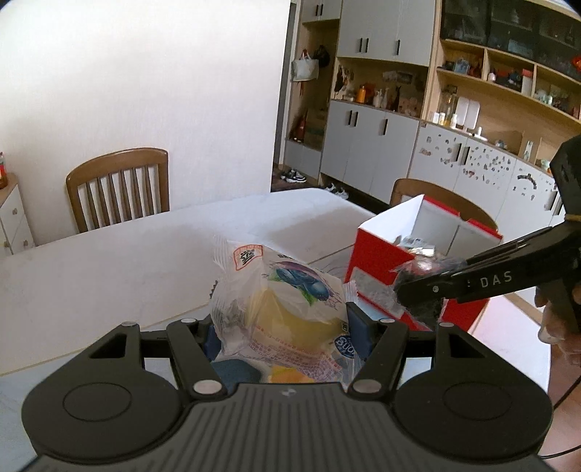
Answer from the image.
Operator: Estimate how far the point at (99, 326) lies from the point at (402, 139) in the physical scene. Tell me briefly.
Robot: Approximately 2.285 meters.
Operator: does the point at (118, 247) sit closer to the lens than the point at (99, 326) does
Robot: No.
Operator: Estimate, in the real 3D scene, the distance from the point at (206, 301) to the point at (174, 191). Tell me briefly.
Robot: Somewhere around 0.971 meters.
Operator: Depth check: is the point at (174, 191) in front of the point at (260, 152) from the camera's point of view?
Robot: Yes.
